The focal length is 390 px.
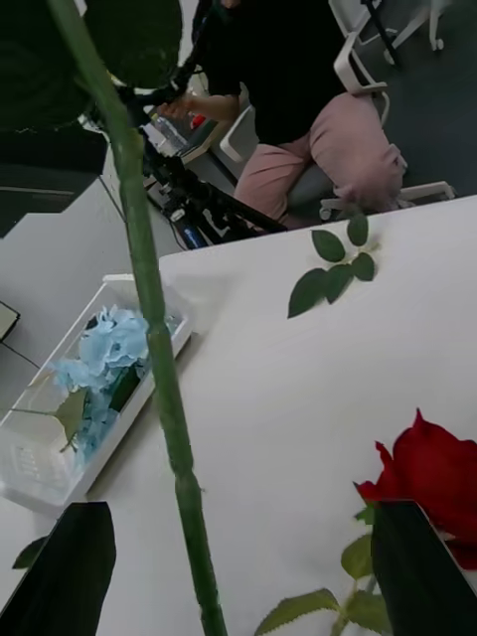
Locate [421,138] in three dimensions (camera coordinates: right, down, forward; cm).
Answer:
(93.7, -89.9, 192.4)

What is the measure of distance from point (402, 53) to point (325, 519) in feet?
10.72

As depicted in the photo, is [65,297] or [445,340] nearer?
[445,340]

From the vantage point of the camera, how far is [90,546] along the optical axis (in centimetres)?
8.9

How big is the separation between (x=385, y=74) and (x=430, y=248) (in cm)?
290.0

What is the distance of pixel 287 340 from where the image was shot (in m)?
0.48

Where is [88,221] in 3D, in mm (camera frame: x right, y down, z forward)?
(-848, -577, 2287)

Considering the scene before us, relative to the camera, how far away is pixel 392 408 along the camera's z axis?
33.3 cm

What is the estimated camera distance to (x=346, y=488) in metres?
0.32

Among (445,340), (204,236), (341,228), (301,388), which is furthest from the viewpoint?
(204,236)

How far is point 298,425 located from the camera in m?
0.39

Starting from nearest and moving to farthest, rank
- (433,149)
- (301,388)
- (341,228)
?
(301,388)
(341,228)
(433,149)

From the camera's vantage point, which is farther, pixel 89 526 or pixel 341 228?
pixel 341 228

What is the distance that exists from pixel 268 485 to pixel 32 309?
6.841 ft

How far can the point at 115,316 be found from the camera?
64.3cm

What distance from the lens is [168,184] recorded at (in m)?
1.01

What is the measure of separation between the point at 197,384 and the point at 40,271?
1905 mm

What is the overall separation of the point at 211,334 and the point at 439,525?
439 millimetres

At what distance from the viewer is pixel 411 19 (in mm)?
2637

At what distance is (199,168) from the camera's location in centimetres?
189.8

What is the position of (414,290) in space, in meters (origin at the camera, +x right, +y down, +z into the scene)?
(0.183, -0.029, 0.393)

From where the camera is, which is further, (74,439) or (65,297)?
(65,297)

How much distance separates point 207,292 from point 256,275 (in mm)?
126
